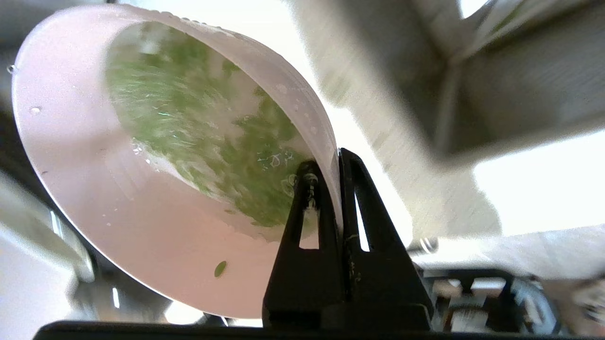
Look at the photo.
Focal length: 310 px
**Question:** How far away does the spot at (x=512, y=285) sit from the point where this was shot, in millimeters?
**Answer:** 349 millimeters

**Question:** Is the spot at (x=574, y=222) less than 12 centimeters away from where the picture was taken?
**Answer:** no

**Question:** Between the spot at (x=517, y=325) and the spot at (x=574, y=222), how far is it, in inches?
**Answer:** 5.7 inches

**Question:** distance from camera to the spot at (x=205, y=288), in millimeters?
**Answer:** 170 millimeters

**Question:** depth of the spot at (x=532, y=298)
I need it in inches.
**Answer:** 13.4 inches

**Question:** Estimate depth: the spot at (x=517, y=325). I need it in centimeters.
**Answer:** 34.7 centimeters

